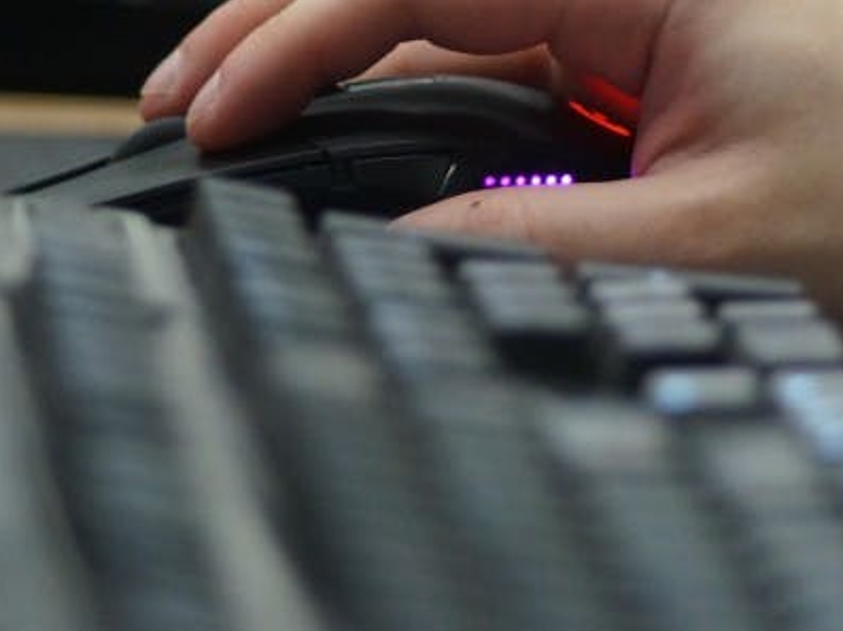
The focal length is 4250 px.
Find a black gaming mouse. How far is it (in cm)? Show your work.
Pixel: (374, 149)
Edges: (43, 192), (621, 128)
Span in the image = sqrt((621 - 43)^2 + (192 - 128)^2) = 582 px
True span: about 11.9 cm
Depth = focal length * true span / span in the image = 4250 * 11.9 / 582 = 86.9 cm
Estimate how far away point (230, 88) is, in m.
0.863
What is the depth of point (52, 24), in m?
1.028
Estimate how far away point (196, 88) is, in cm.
88.5
